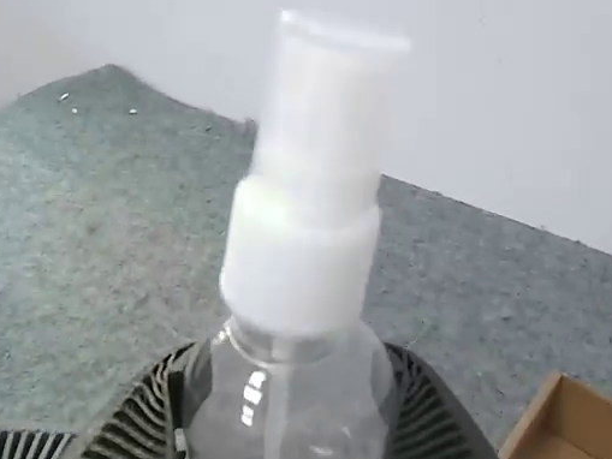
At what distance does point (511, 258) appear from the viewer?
441mm

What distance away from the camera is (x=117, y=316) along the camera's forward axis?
389 mm

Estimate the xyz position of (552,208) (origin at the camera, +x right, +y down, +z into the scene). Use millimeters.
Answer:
(208, -18, 456)

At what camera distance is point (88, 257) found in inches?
17.32

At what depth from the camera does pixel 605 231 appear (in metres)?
0.44

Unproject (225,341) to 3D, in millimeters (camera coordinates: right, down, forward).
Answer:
(-16, 22, 106)

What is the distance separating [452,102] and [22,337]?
374 mm

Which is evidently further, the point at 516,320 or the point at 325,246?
the point at 516,320

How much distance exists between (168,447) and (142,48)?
625 mm

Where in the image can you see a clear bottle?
[292,421]

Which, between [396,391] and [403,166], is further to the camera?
[403,166]

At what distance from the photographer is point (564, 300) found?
0.41 meters

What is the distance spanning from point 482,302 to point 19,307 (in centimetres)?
34.1

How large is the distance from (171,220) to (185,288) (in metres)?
0.09

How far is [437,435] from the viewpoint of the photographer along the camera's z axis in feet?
0.31

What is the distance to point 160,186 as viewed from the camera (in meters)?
0.51

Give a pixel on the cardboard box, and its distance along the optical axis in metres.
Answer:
[593, 451], 0.303 metres

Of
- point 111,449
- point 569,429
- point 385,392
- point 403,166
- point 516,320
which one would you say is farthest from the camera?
point 403,166

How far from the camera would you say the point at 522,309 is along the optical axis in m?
0.40
